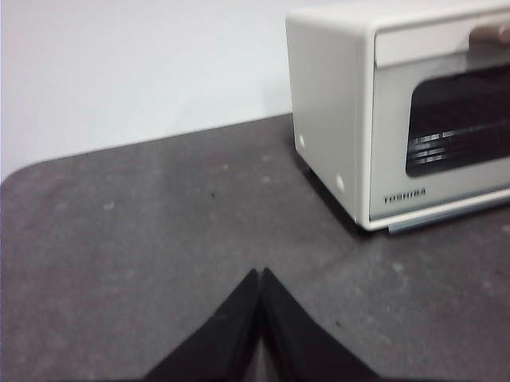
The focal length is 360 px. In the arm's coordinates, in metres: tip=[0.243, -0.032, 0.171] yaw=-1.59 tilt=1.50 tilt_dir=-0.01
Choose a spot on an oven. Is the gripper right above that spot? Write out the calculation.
Oven: at (331, 104)
Where the gripper would land: below the picture
Offset right in the picture ~ 0.066 m
Offset up in the picture ~ 0.242 m
Picture right, in the arm's axes = (cos(yaw), sin(yaw)) = (cos(-1.59), sin(-1.59)) = (-0.019, -1.000)
Picture up, in the arm's axes = (-sin(yaw), cos(yaw)) = (1.000, -0.019)
Move = offset right * picture right + offset up * picture up = 0.066 * (-0.019, -1.000) + 0.242 * (1.000, -0.019) = (0.241, -0.071) m
Target = tip + move = (0.243, -0.032) + (0.241, -0.071) = (0.484, -0.103) m
Length of the move = sqrt(0.241**2 + (-0.071)**2) = 0.251 m
Lined up (within 0.02 m)? 0.251 >= 0.02, so no
